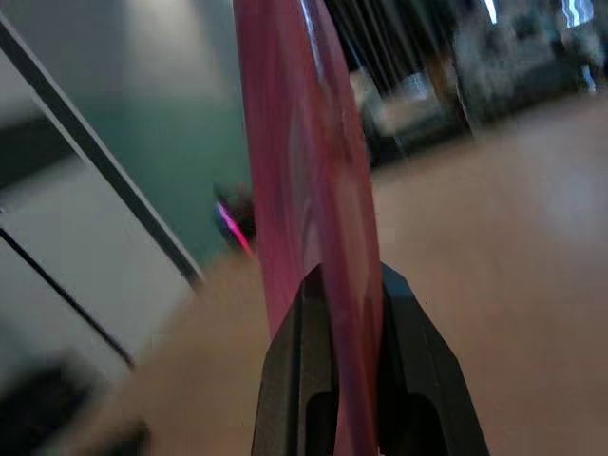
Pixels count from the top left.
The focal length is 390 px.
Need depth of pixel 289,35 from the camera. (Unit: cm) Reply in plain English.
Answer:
The depth of pixel 289,35 is 7 cm.
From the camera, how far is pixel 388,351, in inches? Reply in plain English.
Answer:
The camera is separated from pixel 388,351 by 3 in.
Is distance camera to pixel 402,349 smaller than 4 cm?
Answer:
No.
